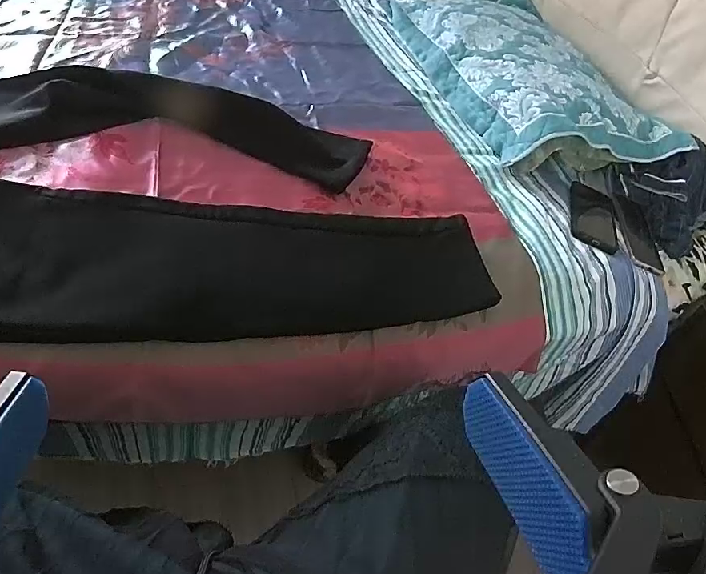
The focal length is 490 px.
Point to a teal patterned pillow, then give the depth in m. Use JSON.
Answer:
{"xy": [527, 92], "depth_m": 0.741}

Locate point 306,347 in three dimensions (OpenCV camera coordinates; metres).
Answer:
(-0.042, 0.056, 0.462)

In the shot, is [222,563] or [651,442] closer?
[222,563]

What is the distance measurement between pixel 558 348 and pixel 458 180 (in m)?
0.269

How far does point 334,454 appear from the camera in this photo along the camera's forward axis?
2.478 feet

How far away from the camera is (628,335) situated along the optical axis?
0.636 metres

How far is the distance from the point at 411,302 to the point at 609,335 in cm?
33.4

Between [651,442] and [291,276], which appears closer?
[291,276]

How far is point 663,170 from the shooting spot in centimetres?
76.0

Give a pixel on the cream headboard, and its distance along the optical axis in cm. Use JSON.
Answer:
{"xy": [647, 4], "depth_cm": 82.5}

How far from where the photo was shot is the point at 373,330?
489 mm

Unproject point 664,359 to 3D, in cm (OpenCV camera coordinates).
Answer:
(56.2, 14.1, 74.9)

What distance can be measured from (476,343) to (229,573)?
1.230ft

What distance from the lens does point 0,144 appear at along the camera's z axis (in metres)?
0.473

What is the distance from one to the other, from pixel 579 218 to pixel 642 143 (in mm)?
247

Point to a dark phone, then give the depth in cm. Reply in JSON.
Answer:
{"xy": [595, 216], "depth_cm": 70.4}

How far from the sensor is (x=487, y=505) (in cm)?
27.5

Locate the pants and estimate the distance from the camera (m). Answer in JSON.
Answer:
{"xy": [86, 260], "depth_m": 0.413}

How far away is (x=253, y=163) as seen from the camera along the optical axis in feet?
1.958

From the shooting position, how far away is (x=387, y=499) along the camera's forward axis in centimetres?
28.3
